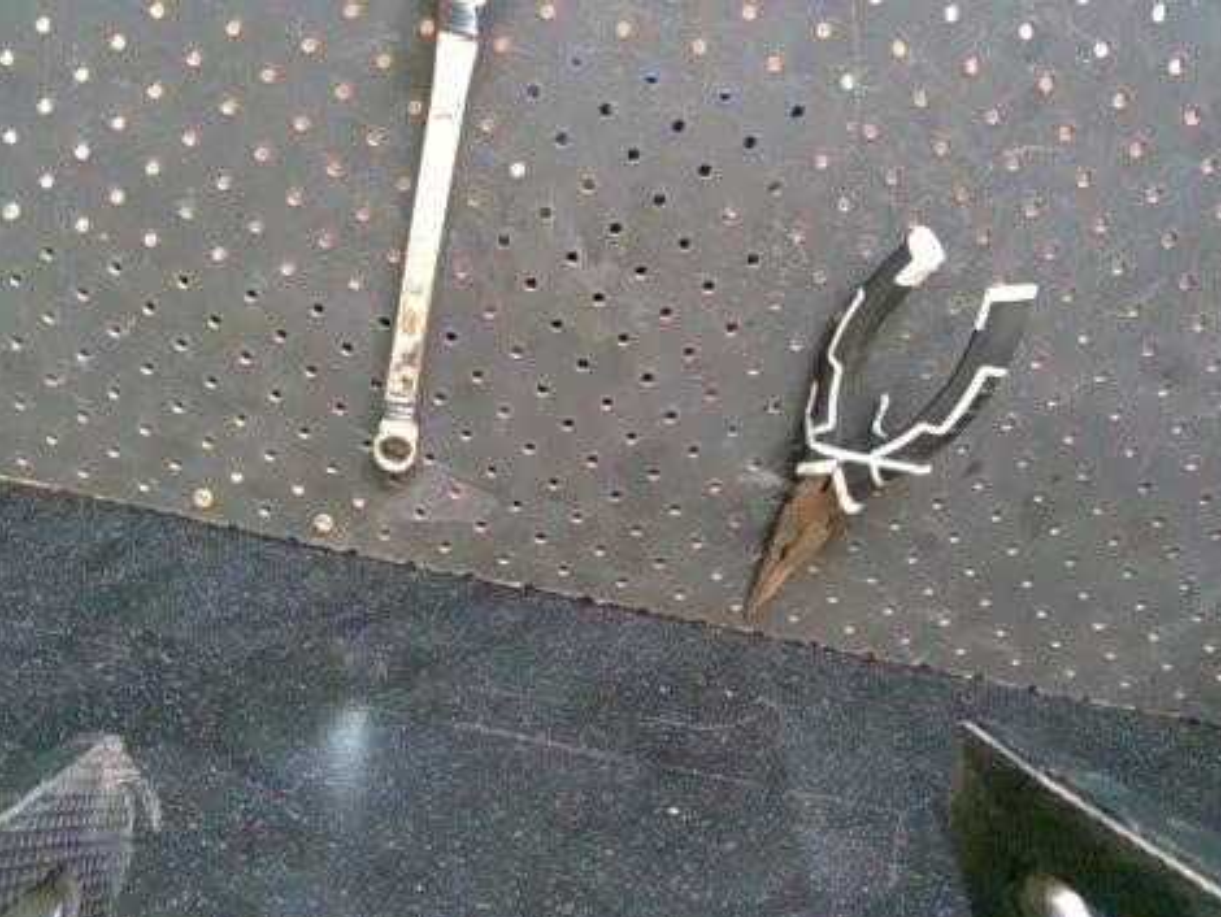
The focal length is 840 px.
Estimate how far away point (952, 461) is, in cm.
33.8
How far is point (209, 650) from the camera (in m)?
0.306
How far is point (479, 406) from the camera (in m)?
0.340
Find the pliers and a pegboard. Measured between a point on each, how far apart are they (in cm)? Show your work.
Pliers: at (855, 458), depth ~ 31.1 cm
Pegboard: at (58, 203), depth ~ 31.4 cm
Offset across the image ~ 31.3 cm
Depth offset = 31.4 - 31.1 = 0.3 cm
Straight-line distance = sqrt(offset across the image**2 + depth offset**2) = sqrt(31.3**2 + 0.3**2) = 31.3 cm
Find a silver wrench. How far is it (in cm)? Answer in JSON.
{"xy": [458, 68], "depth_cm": 27.8}
